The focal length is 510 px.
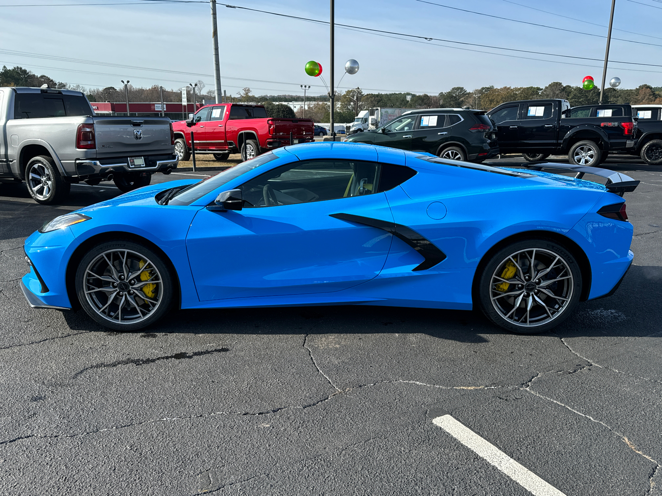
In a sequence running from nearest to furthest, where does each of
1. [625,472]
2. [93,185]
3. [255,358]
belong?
[625,472] → [255,358] → [93,185]

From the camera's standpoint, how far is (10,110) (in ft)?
30.3

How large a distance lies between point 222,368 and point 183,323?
34.3 inches

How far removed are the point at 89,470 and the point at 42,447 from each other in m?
0.34

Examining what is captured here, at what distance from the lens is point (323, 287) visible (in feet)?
11.9

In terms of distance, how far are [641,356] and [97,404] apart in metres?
3.43

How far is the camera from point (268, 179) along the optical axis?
374cm

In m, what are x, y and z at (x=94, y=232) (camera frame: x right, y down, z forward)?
(-1.69, -0.11, 3.63)

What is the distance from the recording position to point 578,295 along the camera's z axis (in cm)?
372

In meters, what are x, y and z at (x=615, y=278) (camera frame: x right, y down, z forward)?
(2.09, 0.22, 3.74)

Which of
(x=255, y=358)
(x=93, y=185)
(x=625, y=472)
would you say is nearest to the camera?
(x=625, y=472)

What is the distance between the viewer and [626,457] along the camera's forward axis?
7.76 ft

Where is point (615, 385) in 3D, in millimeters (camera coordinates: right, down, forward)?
(1695, 820, 3035)

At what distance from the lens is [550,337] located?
3760mm

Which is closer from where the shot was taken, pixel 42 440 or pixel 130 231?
pixel 42 440

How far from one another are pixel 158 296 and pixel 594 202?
323cm

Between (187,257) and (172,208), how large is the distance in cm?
40

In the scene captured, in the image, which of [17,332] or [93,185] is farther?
[93,185]

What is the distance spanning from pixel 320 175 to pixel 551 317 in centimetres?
201

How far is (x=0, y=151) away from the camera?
9.20 meters

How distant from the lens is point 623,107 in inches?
631

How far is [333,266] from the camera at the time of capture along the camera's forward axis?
361 cm

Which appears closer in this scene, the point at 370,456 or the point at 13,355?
the point at 370,456
